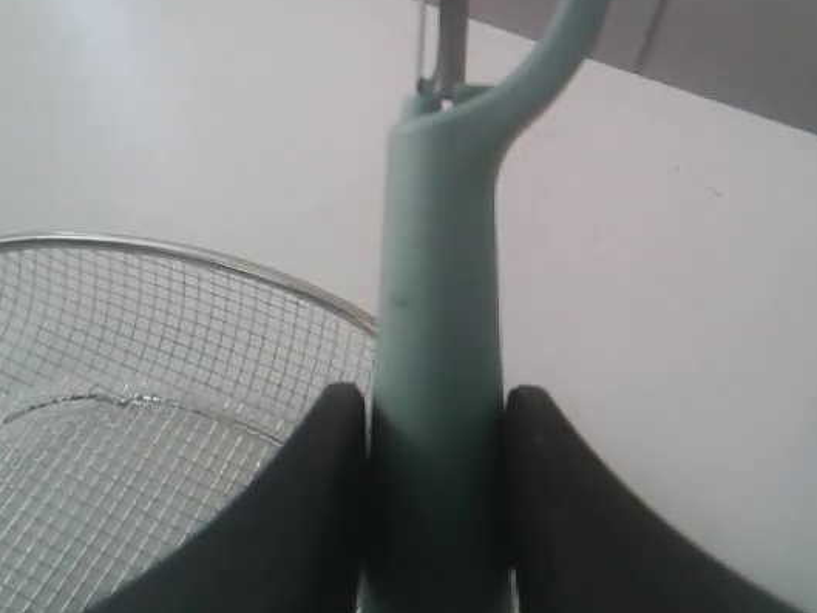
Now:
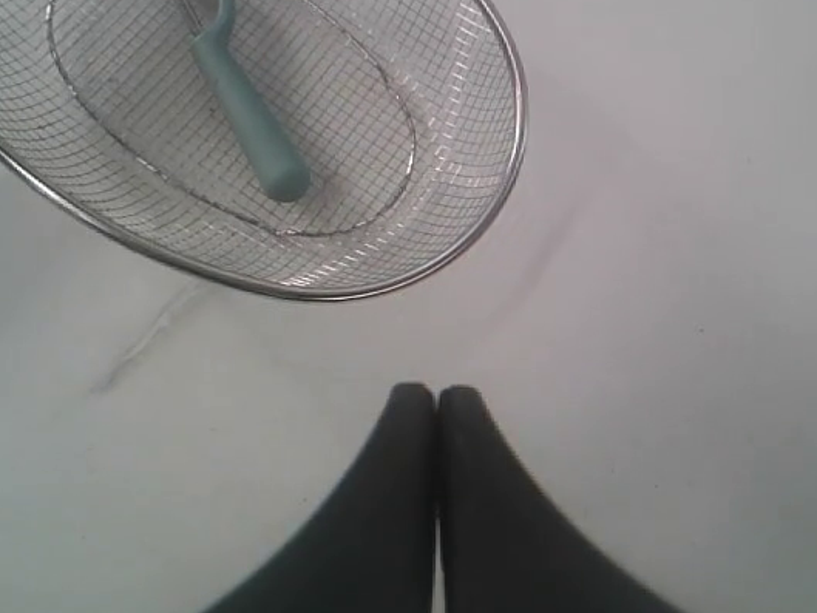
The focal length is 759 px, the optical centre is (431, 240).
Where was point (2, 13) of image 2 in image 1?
out of view
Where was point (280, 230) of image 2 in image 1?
out of view
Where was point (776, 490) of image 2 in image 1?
out of view
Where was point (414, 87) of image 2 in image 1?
hidden
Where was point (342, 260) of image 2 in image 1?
out of view
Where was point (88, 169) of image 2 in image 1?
out of view
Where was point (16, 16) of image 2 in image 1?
out of view
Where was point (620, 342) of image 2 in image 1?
out of view
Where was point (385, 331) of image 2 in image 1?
out of view
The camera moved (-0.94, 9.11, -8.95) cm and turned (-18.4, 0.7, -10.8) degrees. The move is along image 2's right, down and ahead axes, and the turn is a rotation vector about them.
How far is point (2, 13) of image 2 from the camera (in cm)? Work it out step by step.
Match in image 1: out of view, so can't triangulate
Depth ≈ 40.3 cm
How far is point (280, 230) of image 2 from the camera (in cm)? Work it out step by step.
Match in image 1: out of view, so can't triangulate
Depth ≈ 39.6 cm
